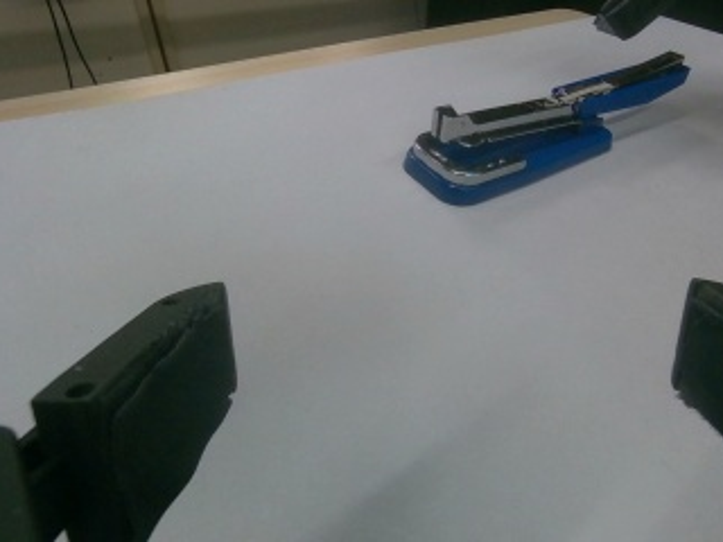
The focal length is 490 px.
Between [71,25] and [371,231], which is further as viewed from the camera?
[71,25]

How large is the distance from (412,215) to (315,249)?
0.06m

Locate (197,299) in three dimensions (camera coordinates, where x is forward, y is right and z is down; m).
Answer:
(0.088, -0.028, 0.005)

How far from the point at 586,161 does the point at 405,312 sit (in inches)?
6.80

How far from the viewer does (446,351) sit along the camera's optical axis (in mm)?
188

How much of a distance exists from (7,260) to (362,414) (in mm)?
176

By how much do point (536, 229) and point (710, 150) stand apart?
0.17 metres

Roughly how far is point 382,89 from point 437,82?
46 mm

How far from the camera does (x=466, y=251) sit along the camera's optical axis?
231mm

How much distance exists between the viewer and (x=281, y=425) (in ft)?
0.55

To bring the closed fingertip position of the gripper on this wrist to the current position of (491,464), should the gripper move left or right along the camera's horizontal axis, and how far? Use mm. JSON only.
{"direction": "right", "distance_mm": 22}

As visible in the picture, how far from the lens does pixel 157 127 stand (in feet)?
1.06

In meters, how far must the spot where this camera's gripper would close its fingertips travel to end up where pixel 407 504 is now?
0.07

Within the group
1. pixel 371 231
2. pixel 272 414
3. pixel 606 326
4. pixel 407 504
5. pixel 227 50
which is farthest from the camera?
pixel 227 50

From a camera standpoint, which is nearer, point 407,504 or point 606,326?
point 407,504

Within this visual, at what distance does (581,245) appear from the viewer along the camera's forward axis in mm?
234

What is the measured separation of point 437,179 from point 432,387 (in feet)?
0.41

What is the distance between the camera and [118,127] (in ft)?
1.06

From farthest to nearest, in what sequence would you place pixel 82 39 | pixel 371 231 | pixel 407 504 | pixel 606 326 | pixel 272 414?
pixel 82 39
pixel 371 231
pixel 606 326
pixel 272 414
pixel 407 504

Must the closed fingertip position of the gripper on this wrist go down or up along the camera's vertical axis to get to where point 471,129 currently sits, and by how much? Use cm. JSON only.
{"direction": "up", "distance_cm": 8.3}

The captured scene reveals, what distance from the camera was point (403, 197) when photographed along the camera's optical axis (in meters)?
0.26

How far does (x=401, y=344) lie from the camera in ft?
0.63

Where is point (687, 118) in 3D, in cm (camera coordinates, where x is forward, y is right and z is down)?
(33.9, 24.0, -11.2)

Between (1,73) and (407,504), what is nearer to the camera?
(407,504)

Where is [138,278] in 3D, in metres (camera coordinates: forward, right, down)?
(0.220, -0.095, 0.003)

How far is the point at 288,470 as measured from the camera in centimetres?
15.6

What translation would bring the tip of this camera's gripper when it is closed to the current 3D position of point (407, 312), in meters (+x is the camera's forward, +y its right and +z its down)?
(0.091, 0.000, 0.010)
